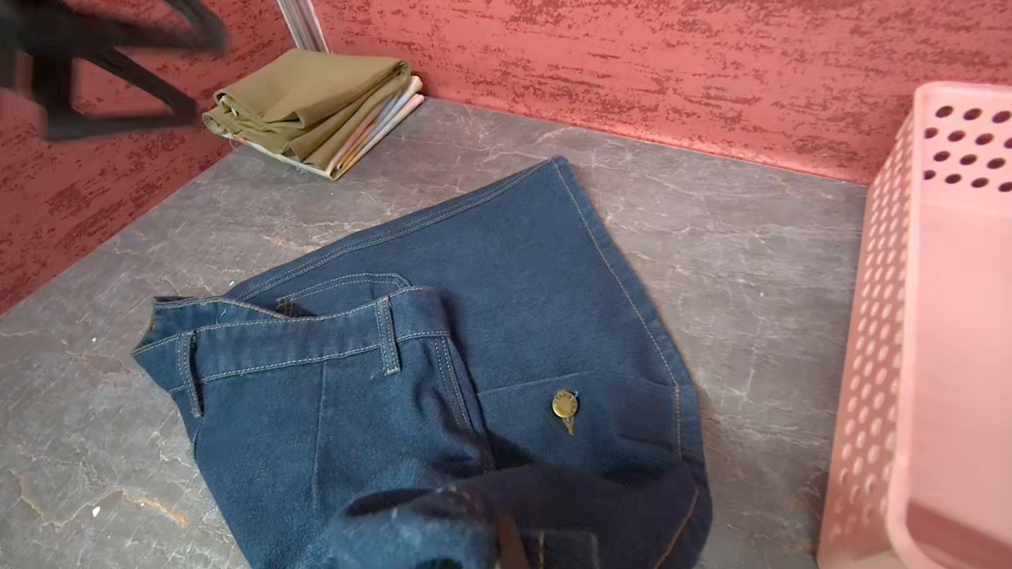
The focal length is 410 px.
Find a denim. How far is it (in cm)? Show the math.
Location: (365, 378)
Opposite edges: (237, 543), (692, 383)
Apparent size = sqrt((692 - 237)^2 + (543 - 383)^2) = 482 px
Real size ≈ 32.3 cm
Distance = focal length * real size / apparent size = 410 * 32.3 / 482 = 27.5 cm
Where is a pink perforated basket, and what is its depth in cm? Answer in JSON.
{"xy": [939, 526], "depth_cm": 21.3}
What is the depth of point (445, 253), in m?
0.399
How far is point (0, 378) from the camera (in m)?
0.406
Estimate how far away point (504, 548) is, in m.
0.081
